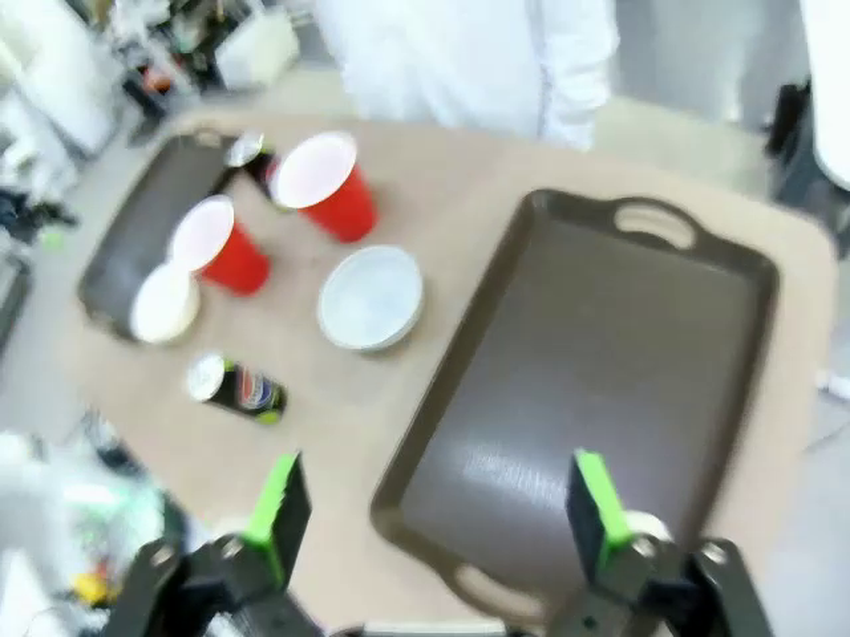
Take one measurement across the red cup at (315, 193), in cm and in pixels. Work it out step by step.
Physical size ≈ 9.4 cm
Edge pixels: (280, 204), (363, 180)
Size in the image = √((363 − 280)² + (204 − 180)²) = 86 px
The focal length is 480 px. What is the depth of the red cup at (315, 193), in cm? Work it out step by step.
Distance from the camera = focal length × physical size / size in the image = 480 × 9.4 / 86 = 52.5 cm
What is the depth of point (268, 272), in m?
0.616
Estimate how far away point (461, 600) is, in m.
0.359
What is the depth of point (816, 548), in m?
0.882
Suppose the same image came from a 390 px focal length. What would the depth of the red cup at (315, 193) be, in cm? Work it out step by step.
Distance from the camera = focal length × physical size / size in the image = 390 × 9.4 / 86 = 42.6 cm
